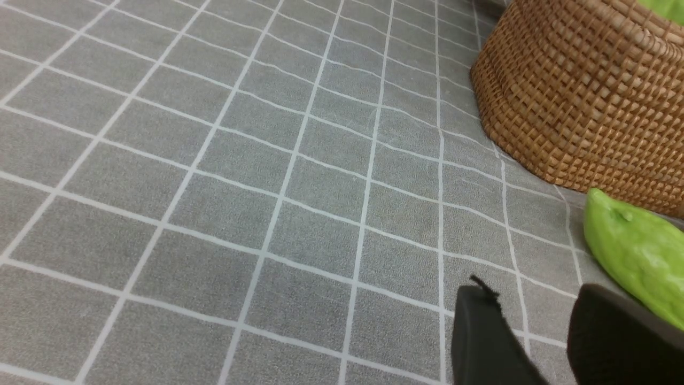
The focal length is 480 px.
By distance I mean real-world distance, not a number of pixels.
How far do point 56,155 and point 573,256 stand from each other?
0.300 metres

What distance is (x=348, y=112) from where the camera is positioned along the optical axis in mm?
331

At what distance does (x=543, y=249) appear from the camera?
0.308m

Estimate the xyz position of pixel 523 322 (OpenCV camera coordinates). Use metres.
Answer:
(0.095, 0.066, 0.258)

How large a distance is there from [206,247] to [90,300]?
0.051 meters

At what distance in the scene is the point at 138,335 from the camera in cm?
18.0

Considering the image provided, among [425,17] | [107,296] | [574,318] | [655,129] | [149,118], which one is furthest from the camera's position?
[425,17]

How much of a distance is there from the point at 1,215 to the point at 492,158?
0.991ft

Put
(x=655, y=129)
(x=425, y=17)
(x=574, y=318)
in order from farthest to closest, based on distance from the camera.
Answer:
(x=425, y=17) > (x=655, y=129) > (x=574, y=318)

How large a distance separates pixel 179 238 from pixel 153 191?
0.030 m

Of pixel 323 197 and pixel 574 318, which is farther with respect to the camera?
pixel 323 197

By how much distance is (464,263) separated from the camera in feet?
0.891

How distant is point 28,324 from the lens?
0.552ft

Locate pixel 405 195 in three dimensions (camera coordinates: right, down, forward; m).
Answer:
(0.037, -0.002, 0.293)

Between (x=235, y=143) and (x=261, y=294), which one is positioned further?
(x=235, y=143)

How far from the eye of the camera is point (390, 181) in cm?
29.7

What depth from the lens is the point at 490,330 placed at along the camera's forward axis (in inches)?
3.55

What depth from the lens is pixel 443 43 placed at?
0.474 meters

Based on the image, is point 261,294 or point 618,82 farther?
point 618,82

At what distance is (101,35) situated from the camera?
289 millimetres

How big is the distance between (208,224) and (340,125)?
0.126 metres

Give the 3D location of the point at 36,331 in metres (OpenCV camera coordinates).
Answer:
(-0.107, 0.046, 0.168)

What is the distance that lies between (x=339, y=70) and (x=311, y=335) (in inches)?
8.77
